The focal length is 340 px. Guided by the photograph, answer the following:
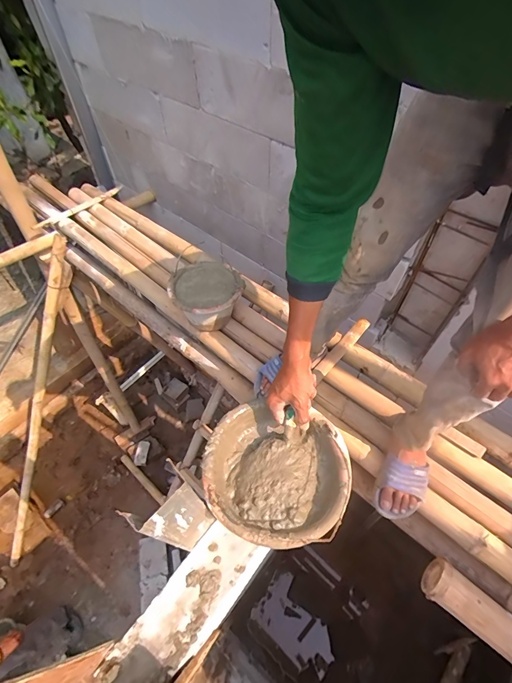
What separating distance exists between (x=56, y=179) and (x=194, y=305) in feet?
6.03

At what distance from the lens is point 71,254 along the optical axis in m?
1.63

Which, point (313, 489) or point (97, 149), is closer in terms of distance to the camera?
point (313, 489)

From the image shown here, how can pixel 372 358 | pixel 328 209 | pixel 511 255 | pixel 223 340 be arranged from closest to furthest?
pixel 328 209 < pixel 511 255 < pixel 372 358 < pixel 223 340

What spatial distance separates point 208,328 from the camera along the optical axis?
1.21 metres

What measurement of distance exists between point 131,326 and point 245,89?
1.79 m

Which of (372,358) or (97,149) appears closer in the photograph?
(372,358)

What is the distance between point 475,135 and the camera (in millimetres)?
490

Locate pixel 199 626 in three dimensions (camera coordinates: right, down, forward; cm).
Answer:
(-9.8, 49.2, 59.1)

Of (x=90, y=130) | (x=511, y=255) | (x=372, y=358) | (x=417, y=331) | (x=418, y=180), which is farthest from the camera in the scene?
(x=90, y=130)

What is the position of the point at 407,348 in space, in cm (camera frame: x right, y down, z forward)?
(63.7, 3.0, 144.5)

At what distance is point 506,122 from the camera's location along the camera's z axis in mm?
450

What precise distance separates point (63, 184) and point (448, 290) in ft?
7.91

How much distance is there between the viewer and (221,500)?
553 millimetres

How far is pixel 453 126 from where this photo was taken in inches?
19.20

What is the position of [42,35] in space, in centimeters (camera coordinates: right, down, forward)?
(-93.3, -133.8, 149.6)

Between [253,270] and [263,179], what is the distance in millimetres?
469

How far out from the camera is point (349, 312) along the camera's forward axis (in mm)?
890

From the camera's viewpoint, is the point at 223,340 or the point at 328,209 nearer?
the point at 328,209

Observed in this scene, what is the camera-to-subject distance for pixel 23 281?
242.0 centimetres

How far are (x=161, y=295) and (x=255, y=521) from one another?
3.472 feet

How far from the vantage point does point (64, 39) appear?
1.45 m

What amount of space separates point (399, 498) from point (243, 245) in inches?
49.74
